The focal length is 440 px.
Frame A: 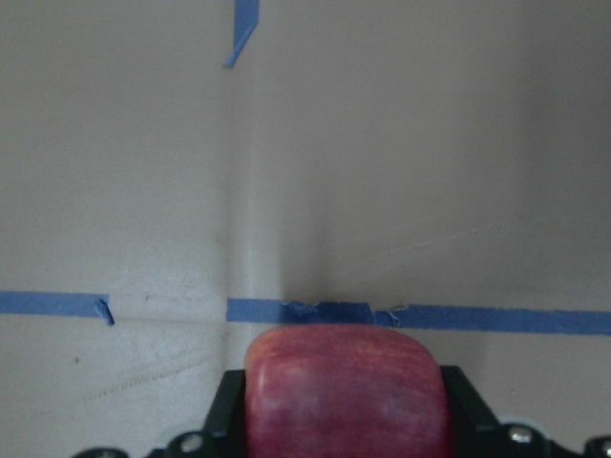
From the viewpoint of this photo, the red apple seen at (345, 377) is 5.2 inches away.
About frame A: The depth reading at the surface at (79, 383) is 7.5 inches.
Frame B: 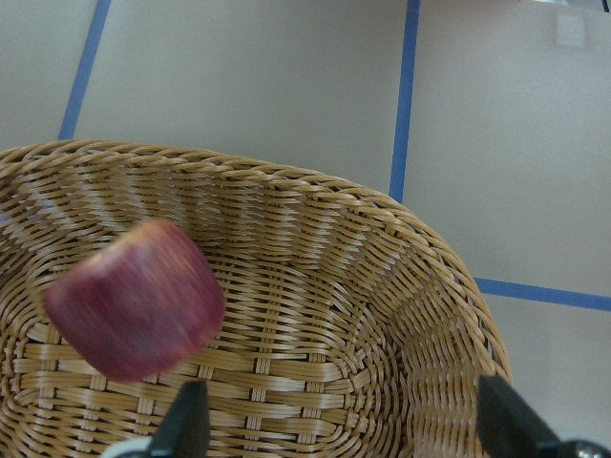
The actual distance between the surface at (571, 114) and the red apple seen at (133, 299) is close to 13.1 inches.
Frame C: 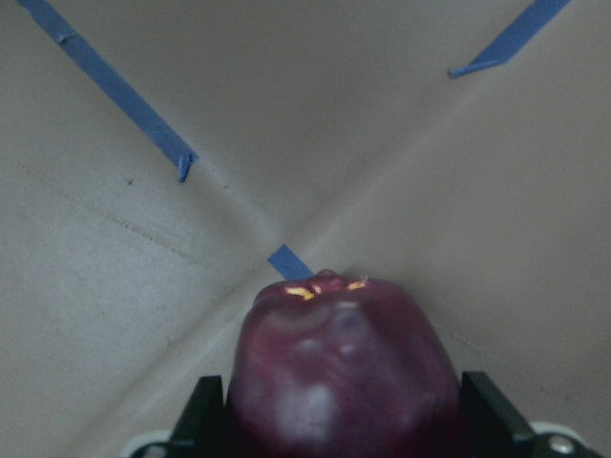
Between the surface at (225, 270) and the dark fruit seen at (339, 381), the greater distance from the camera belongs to the surface at (225, 270).
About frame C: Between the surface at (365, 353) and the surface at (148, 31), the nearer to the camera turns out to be the surface at (365, 353).
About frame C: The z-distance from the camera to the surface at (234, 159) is 7.3 inches.
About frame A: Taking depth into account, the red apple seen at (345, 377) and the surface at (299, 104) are 4.2 inches apart.
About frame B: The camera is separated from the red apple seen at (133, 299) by 8.6 inches.
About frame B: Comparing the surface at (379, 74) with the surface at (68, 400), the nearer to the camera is the surface at (68, 400).
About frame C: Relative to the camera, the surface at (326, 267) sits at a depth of 7.1 inches.
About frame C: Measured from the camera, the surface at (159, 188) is 7.4 inches away.
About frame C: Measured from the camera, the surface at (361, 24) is 7.1 inches away.
